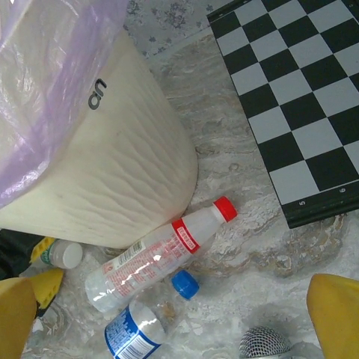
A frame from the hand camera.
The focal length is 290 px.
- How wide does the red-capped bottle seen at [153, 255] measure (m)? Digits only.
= 0.05
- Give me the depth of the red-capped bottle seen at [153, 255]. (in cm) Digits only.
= 34
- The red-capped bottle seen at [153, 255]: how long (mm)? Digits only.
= 210
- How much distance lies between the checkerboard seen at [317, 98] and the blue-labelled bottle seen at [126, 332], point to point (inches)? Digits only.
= 13
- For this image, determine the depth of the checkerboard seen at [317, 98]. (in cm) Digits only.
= 34
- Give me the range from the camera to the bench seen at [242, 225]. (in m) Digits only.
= 0.36
